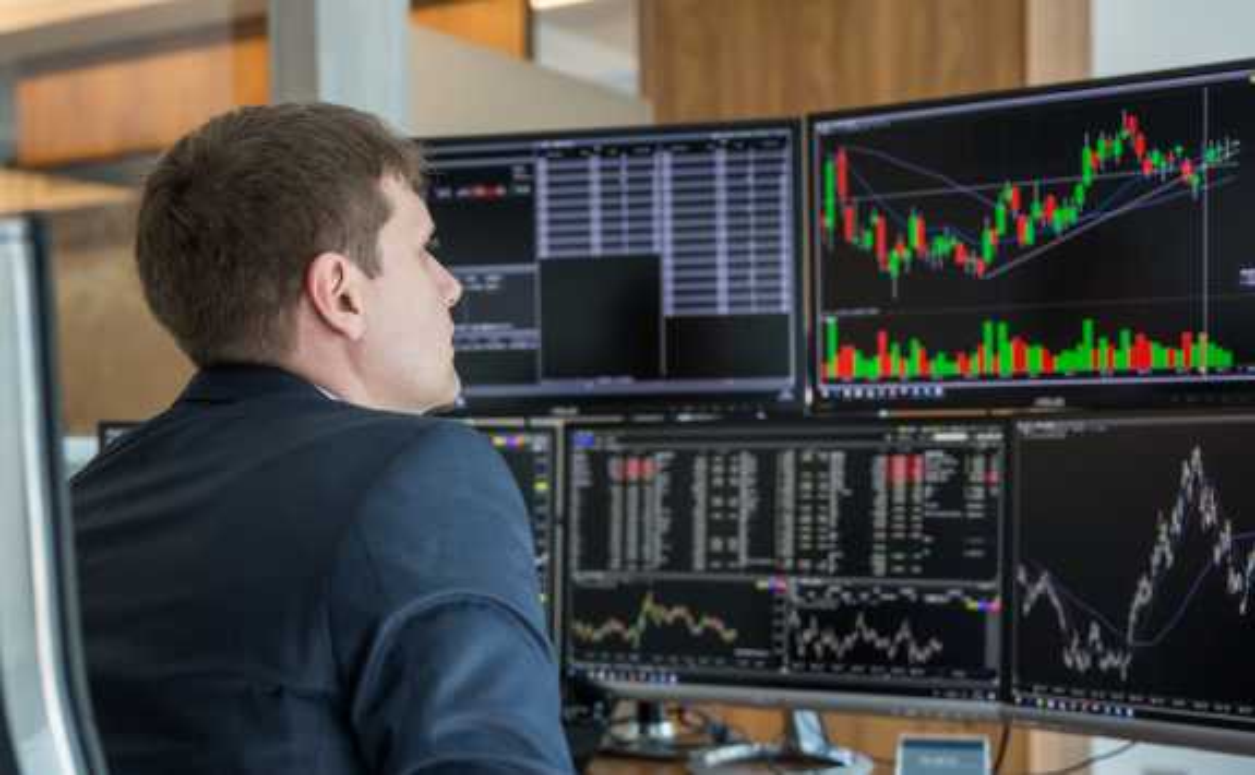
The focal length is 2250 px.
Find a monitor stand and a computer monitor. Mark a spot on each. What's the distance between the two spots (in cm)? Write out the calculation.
Monitor stand: at (653, 736), depth ≈ 296.5 cm
Computer monitor: at (789, 562), depth ≈ 274.0 cm
Gap across the image ≈ 29.5 cm
Depth gap = 296.5 − 274.0 = 22.5 cm
Distance = √(gap across the image² + depth gap²) = √(29.5² + 22.5²) = 37.1 cm
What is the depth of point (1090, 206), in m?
2.624
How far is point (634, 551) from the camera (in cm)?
280.6
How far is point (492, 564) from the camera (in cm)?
191.4
